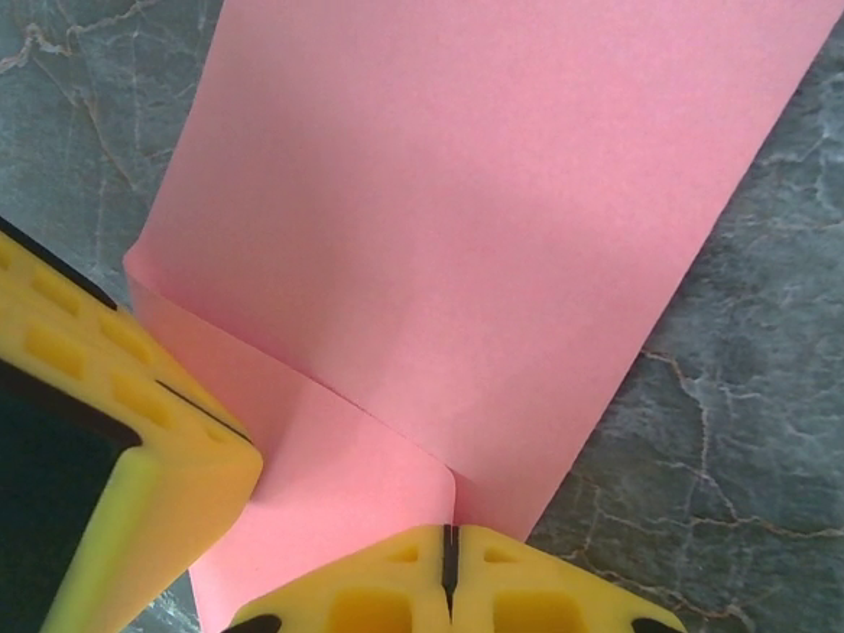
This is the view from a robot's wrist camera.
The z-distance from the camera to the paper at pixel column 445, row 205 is nine centimetres.
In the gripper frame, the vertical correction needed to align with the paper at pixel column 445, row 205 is five centimetres up.
